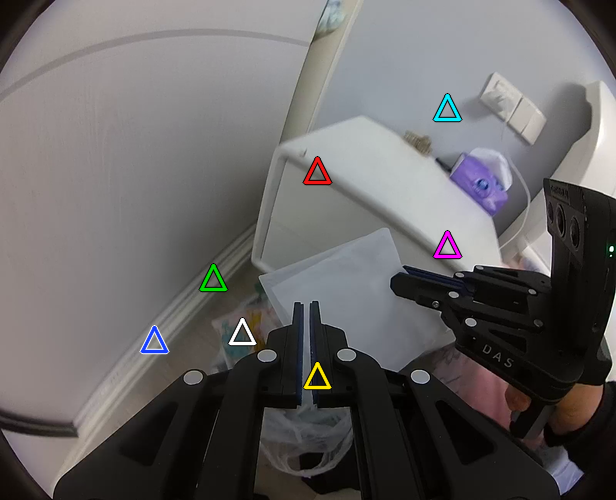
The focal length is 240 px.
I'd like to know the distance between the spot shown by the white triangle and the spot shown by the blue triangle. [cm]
30.3

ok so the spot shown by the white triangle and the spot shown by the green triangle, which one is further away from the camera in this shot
spot shown by the green triangle

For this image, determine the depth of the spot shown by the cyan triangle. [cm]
39.1

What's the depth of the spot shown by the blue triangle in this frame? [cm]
45.0

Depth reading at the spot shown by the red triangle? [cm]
27.6

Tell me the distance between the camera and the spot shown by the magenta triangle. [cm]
24.8

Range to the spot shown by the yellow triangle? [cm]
6.6

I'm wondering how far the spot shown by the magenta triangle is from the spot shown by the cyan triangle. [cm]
37.6

